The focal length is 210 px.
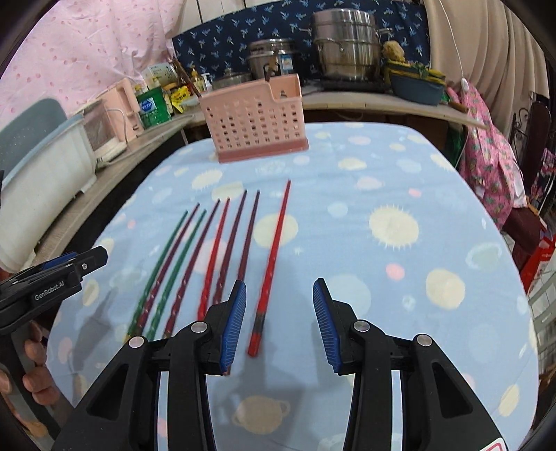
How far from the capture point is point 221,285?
0.209 meters

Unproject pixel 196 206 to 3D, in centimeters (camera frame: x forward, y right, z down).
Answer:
(31.5, -12.9, -4.1)

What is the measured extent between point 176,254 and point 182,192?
0.154 metres

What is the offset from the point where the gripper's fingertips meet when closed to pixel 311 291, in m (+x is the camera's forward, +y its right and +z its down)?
(0.060, 0.028, 0.017)

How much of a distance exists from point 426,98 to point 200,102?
0.738m

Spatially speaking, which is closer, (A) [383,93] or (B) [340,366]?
(B) [340,366]

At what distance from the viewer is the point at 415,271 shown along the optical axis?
7.05 inches

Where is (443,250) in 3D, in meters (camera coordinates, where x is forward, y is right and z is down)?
(0.186, 0.180, 0.019)

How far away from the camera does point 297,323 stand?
0.561 feet

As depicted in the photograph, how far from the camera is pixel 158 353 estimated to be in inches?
2.54

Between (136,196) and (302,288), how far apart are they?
0.417 metres

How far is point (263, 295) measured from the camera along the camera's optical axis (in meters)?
0.193

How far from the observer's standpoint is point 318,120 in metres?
0.618

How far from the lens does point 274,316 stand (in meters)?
0.179

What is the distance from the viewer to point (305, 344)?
6.18 inches

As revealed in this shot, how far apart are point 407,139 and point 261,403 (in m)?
0.516

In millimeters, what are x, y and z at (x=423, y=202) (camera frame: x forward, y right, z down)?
(240, 193, -41)

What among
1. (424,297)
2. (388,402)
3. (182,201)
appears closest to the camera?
(388,402)

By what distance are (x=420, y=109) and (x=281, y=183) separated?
1.917ft

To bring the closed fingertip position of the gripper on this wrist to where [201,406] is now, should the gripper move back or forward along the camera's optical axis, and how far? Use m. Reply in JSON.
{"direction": "back", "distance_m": 0.086}

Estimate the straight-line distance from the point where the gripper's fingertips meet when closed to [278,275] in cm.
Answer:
7.9

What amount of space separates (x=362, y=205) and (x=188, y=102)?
33.41 inches

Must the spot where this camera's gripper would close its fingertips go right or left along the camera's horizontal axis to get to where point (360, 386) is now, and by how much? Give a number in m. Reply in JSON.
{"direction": "right", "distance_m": 0.023}

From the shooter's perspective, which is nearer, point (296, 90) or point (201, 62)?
point (296, 90)

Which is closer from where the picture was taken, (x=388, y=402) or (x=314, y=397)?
(x=388, y=402)

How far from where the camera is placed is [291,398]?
12.7 centimetres

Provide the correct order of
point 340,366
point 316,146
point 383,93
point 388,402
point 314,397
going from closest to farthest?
point 388,402 → point 340,366 → point 314,397 → point 316,146 → point 383,93
